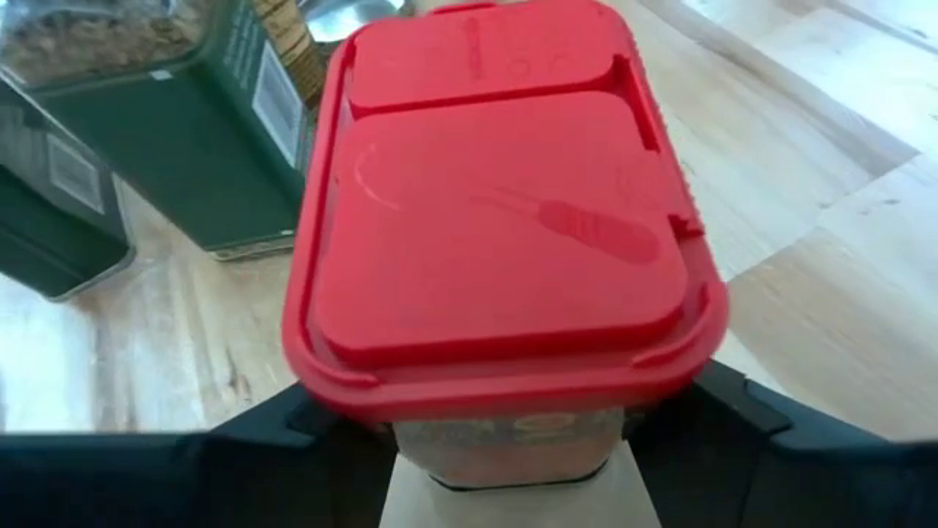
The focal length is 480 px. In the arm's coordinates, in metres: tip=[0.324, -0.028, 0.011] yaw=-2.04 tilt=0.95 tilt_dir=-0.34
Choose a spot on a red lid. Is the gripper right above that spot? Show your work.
Red lid: at (499, 228)
Where the gripper would land: (512, 343)
Error right in the picture ≈ 0.004 m
Error up in the picture ≈ -0.009 m (measured parallel to the ground, though from here the point appears above the landing spot)
Picture right, in the arm's axes = (cos(yaw), sin(yaw)) = (cos(-2.04), sin(-2.04)) = (-0.452, -0.892)
Picture up, in the arm's axes = (-sin(yaw), cos(yaw)) = (0.892, -0.452)
Move = error right · picture right + error up · picture up = 0.004 · (-0.452, -0.892) + (-0.009) · (0.892, -0.452) = (-0.010, 0.000) m
Target = tip + move = (0.324, -0.028) + (-0.010, 0.000) = (0.314, -0.028) m
Distance to move = √((-0.010)² + 0.000²) = 0.010 m
Lined up (within 0.02 m)? 0.010 < 0.02, so yes
